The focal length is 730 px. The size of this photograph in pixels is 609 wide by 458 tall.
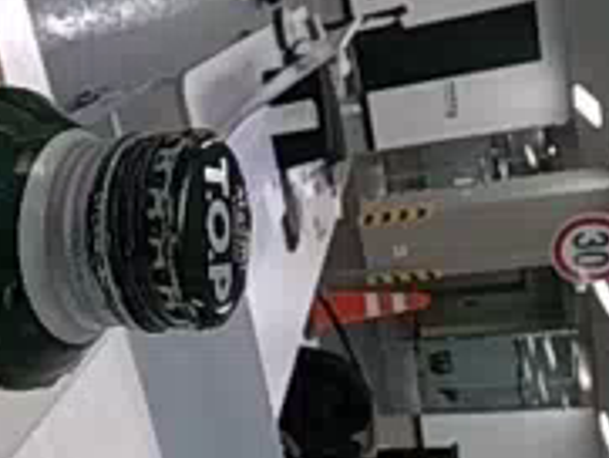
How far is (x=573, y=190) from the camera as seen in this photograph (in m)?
7.967

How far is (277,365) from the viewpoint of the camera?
1339mm

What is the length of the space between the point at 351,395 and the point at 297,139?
696 millimetres

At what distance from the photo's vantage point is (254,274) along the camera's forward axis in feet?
4.055

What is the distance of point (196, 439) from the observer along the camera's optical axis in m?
0.474

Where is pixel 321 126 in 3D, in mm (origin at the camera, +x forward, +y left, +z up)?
(1403, -25, 194)

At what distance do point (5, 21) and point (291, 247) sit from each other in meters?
1.177

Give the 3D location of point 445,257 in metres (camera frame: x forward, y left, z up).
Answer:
(8.332, -1.470, -0.310)

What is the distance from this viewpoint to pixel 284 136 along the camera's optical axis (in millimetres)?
1423

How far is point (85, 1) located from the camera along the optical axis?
9.424ft

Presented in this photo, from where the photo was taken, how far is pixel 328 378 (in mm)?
1792

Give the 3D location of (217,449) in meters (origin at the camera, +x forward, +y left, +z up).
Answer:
(0.475, 0.058, -0.145)

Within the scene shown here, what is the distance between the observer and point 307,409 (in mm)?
1812

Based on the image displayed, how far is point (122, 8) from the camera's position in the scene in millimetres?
3176
